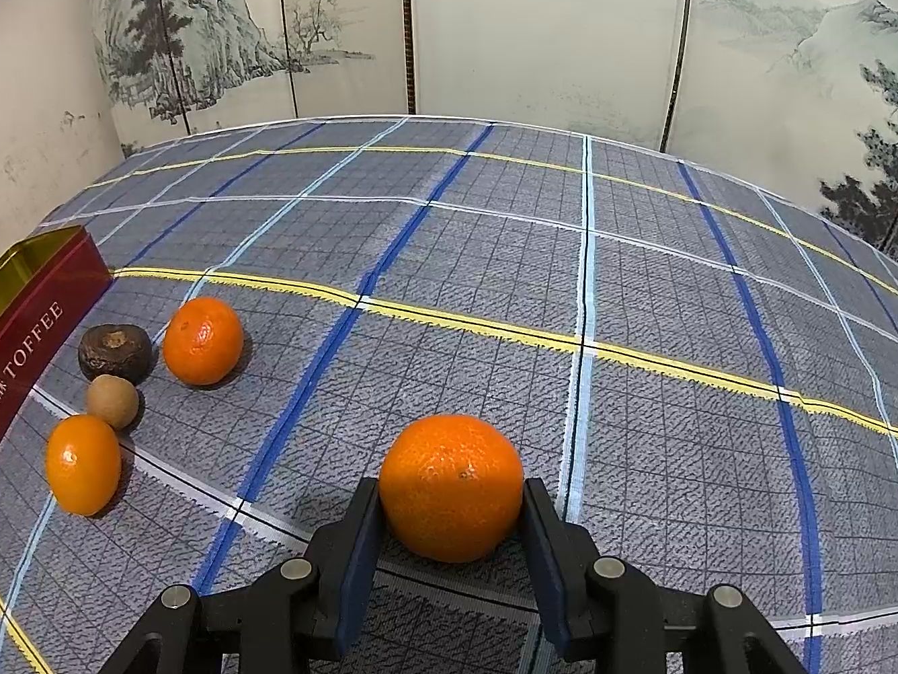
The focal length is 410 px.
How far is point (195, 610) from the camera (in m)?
0.06
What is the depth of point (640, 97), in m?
0.55
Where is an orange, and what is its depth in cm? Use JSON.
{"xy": [450, 480], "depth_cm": 9.9}
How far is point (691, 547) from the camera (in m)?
0.11
